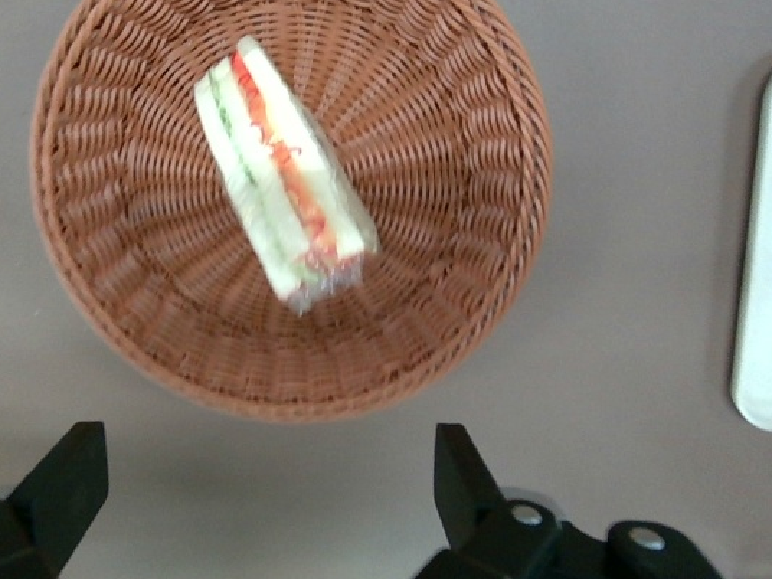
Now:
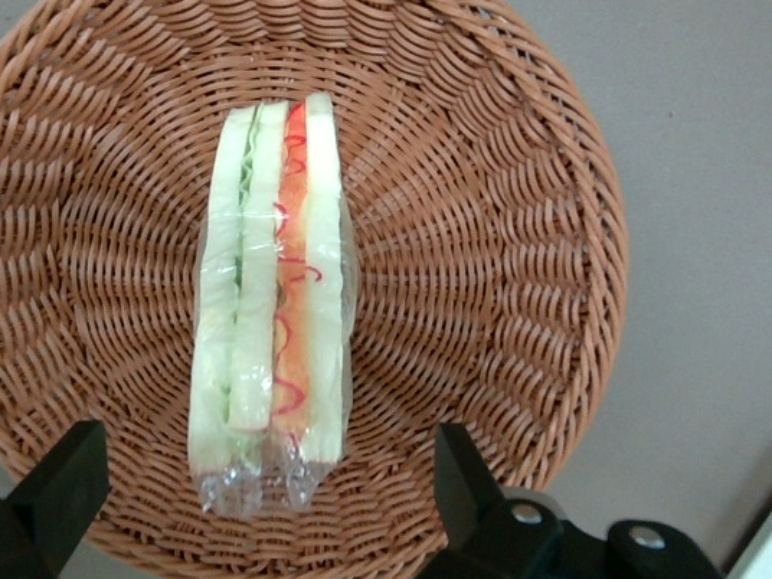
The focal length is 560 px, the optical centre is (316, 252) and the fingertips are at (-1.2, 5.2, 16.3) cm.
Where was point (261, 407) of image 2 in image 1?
[301, 240]
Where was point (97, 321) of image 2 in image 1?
[192, 281]
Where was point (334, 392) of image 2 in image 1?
[342, 210]
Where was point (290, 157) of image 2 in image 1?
[246, 91]
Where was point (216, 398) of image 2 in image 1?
[274, 252]
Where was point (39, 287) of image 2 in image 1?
[143, 277]
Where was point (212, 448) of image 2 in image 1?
[288, 282]
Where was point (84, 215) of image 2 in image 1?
[144, 214]
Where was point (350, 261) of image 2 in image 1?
[319, 133]
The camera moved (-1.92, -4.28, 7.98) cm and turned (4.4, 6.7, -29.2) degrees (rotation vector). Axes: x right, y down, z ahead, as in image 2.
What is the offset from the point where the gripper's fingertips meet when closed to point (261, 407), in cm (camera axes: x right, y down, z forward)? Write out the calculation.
In image 1: (301, 240)
Lens distortion: small
Corrected for the turn = (301, 240) rotated by (-4.4, -6.7, 29.2) degrees = (235, 259)
Disparity in y = 259 − 407 = -148 px
Pixels from centre = 259 − 252 = 7 px
Depth = (focal length × move down − pixels from centre × move ahead) ÷ disparity = (560 × (-4.28) − 7 × 7.98) ÷ (-148) = (-2396.8 − 55.86) ÷ (-148) = -2452.66 ÷ (-148) = 16.6 cm
Right of the camera = (x − centre x) × depth ÷ focal length = (261 − 316) × 16.6 ÷ 560 = -1.6 cm
Down from the camera = (y − centre y) × depth ÷ focal length = (407 − 252) × 16.6 ÷ 560 = 4.6 cm
From the fingertips = (right, down, depth) − fingertips = (-1.6, 4.6, 16.6) − (-1.2, 5.2, 16.3) = (-0.4, -0.6, 0.3) cm
Between the fingers? yes
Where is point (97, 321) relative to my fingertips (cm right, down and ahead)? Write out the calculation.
In image 1: (192, 281)
Lens distortion: small
Corrected for the turn = (192, 281) rotated by (-4.4, -6.7, 29.2) degrees = (114, 241)
Disparity in y = 241 − 321 = -80 px
Pixels from centre = 241 − 252 = -11 px
Depth = (focal length × move down − pixels from centre × move ahead) ÷ disparity = (560 × (-4.28) − (-11) × 7.98) ÷ (-80) = (-2396.8 − (-87.78)) ÷ (-80) = -2309.02 ÷ (-80) = 28.9 cm
Right of the camera = (x − centre x) × depth ÷ focal length = (97 − 316) × 28.9 ÷ 560 = -11.3 cm
Down from the camera = (y − centre y) × depth ÷ focal length = (321 − 252) × 28.9 ÷ 560 = 3.6 cm
From the fingertips = (right, down, depth) − fingertips = (-11.3, 3.6, 28.9) − (-1.2, 5.2, 16.3) = (-10.1, -1.6, 12.6) cm
Between the fingers? no
